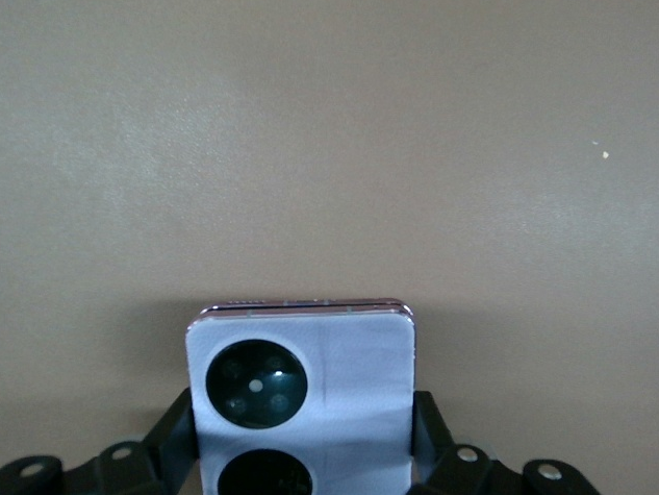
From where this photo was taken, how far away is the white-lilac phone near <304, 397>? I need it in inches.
5 in
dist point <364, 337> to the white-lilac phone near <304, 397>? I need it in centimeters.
3 cm
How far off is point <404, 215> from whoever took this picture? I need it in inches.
7 in
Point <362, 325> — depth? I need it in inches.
5 in
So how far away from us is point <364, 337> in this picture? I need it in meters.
0.13 m
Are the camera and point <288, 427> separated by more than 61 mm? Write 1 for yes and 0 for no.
1
